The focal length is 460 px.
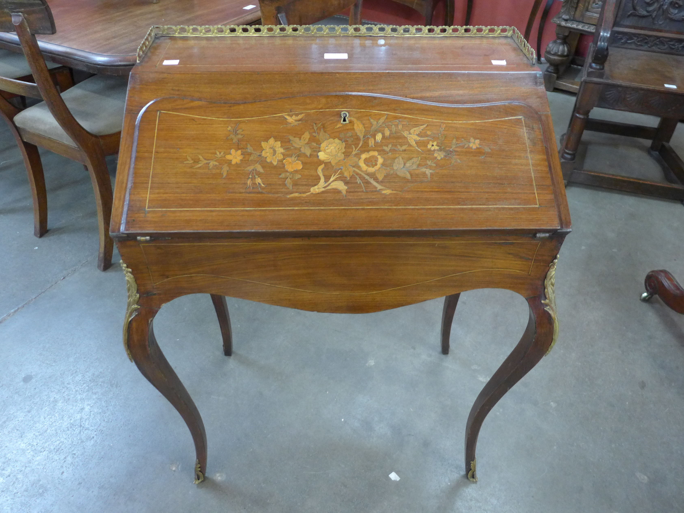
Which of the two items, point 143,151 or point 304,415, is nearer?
point 143,151

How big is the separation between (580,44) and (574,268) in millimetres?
2213

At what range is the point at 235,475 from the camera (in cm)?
136

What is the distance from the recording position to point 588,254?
2.10 meters

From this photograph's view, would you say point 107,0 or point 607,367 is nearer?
point 607,367

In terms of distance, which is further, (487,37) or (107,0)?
(107,0)

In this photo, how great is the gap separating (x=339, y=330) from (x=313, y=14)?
3.86 feet

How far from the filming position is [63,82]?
2.20 m

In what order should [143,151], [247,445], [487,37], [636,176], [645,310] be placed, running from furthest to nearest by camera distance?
1. [636,176]
2. [645,310]
3. [247,445]
4. [487,37]
5. [143,151]

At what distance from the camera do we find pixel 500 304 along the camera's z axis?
1890 mm

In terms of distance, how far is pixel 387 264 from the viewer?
888 millimetres

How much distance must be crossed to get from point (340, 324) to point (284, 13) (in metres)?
1.14

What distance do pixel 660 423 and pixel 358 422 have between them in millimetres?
972

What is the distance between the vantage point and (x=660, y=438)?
56.3 inches

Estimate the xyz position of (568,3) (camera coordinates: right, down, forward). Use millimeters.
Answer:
(1414, -1584, 2863)

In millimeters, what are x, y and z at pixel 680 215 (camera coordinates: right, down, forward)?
(1711, -207, 2306)

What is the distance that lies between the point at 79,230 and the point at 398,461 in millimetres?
1788

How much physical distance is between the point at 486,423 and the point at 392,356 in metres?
0.39

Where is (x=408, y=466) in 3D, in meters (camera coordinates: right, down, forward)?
(0.20, 0.63, 1.38)

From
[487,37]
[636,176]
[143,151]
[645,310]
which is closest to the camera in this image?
[143,151]

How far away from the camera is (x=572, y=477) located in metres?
1.34

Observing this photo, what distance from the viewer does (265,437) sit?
4.74ft

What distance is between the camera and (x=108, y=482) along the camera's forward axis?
1341 millimetres
